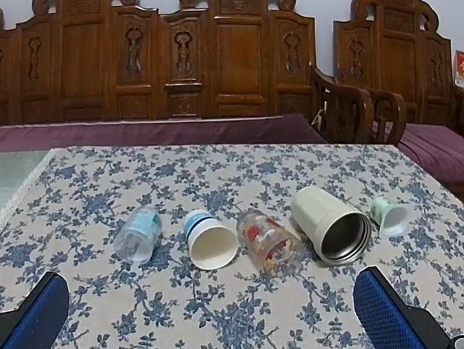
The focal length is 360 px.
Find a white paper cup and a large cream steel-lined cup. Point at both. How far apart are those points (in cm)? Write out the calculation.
White paper cup: pixel (211, 240), depth ≈ 49.7 cm
Large cream steel-lined cup: pixel (336, 227), depth ≈ 50.8 cm
Offset across the image ≈ 18.8 cm
Depth offset = 50.8 - 49.7 = 1.1 cm
Total distance = √(offset across the image² + depth offset²) = √(18.8² + 1.1²) = 18.8 cm
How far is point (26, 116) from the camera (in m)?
1.521
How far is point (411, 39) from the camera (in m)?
1.507
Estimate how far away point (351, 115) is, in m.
1.134
